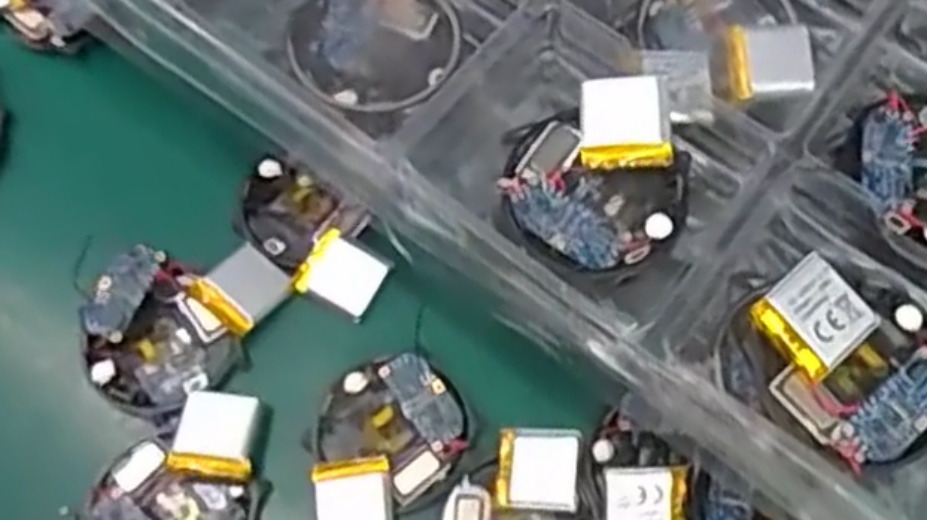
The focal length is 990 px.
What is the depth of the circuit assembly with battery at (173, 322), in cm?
28.5
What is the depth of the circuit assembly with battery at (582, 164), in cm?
23.5
